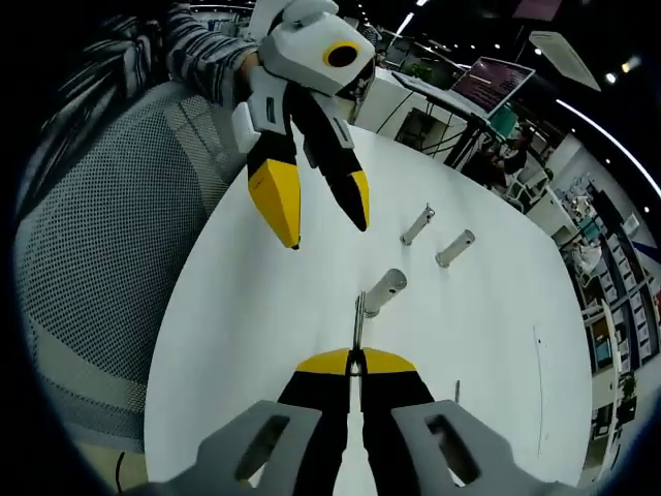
Q1. Pixel (x=411, y=212) is how far from the camera?
A1. Around 338mm.

Q2. Pixel (x=390, y=121) is how far from the camera?
A2. Around 1644mm.

Q3. Pixel (x=482, y=191) is how far from the camera?
A3. Around 533mm.

Q4. Pixel (x=465, y=183) is how far from the camera?
A4. Around 508mm.

Q5. Pixel (x=384, y=207) is how far from the camera?
A5. Around 322mm.

Q6. Pixel (x=310, y=225) is how far from the camera?
A6. Around 257mm.

Q7. Compute the depth of pixel (x=366, y=126) in camera coordinates.
A7. Around 1759mm.

